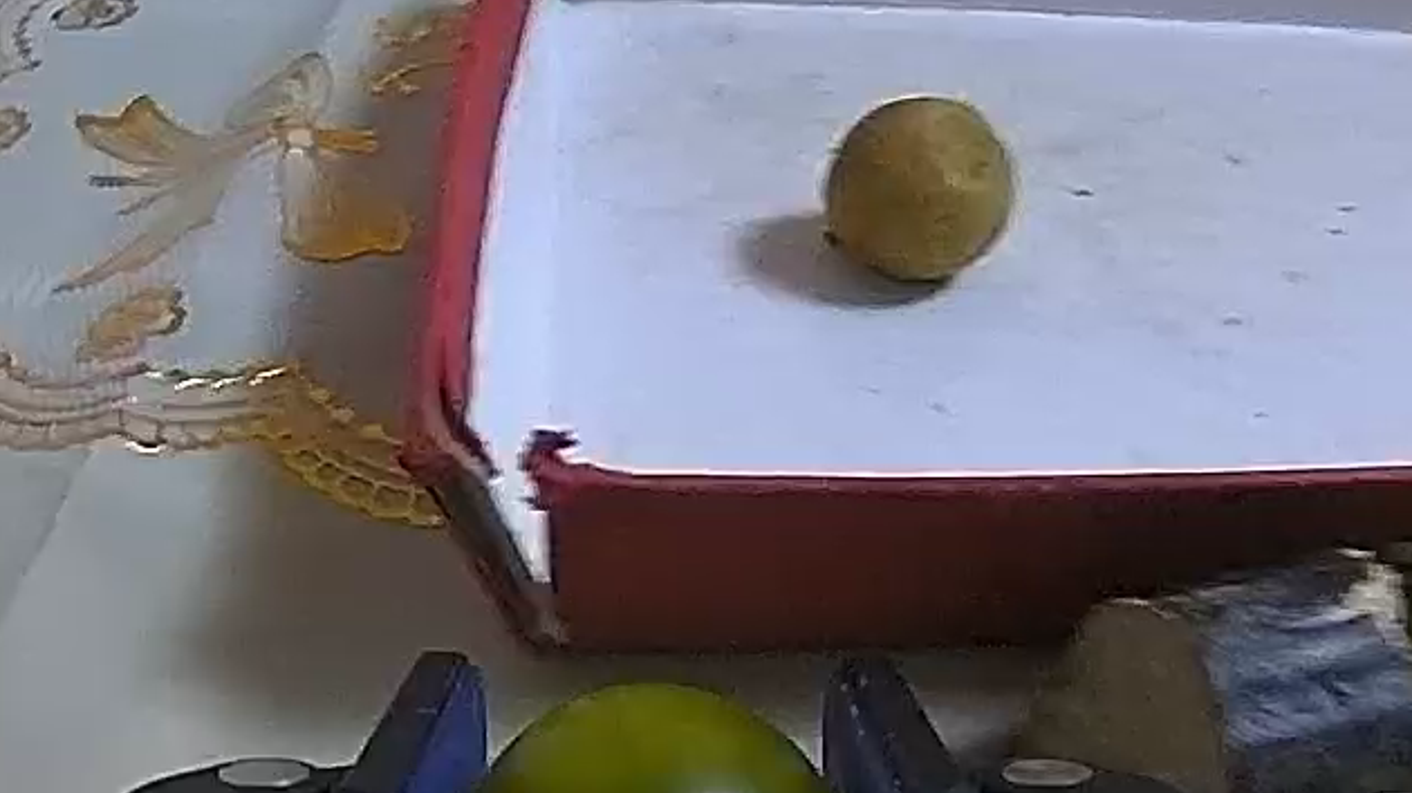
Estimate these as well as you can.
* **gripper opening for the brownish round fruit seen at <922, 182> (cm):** 2.9
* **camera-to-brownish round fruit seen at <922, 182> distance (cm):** 25.4
